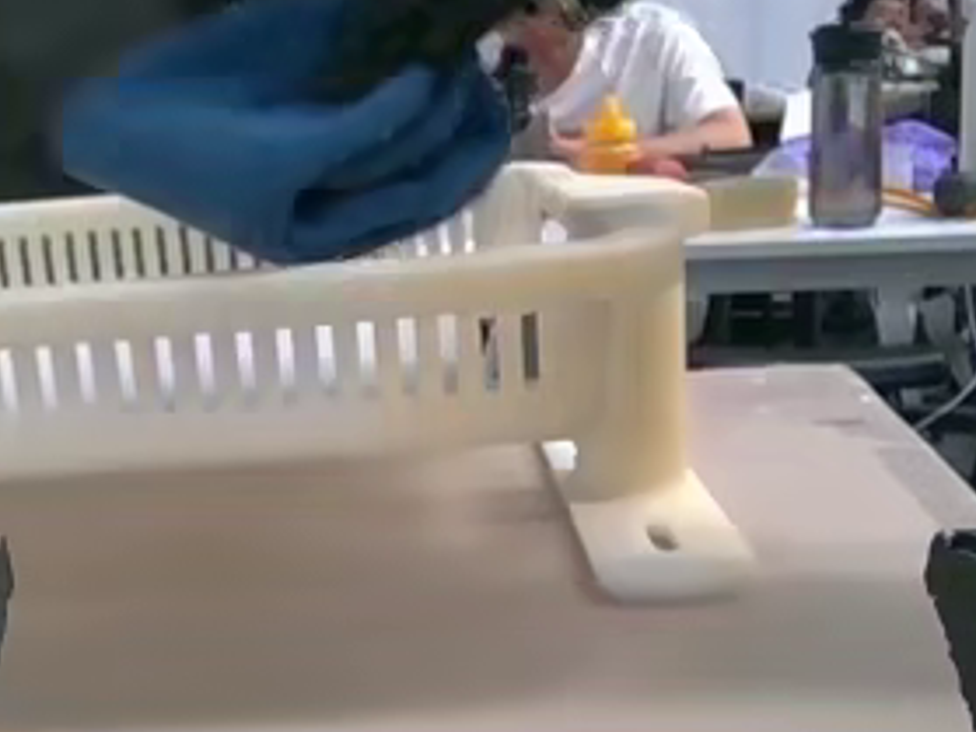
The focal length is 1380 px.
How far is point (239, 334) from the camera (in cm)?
30.8
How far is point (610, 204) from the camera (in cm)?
38.2
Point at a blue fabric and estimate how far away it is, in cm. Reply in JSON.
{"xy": [215, 134], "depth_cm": 32.2}
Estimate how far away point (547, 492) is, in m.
0.44
